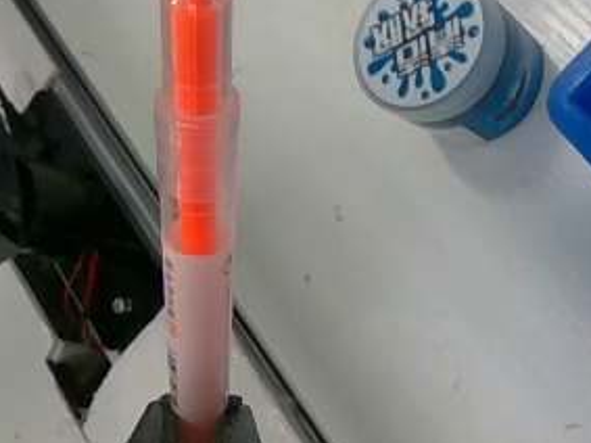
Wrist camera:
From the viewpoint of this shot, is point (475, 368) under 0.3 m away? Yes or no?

No

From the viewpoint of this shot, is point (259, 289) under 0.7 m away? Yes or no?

Yes

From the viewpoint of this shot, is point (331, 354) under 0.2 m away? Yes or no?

No

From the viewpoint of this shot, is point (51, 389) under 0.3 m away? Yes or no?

No

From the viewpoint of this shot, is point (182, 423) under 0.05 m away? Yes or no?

No

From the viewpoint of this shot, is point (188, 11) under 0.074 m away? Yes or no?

No

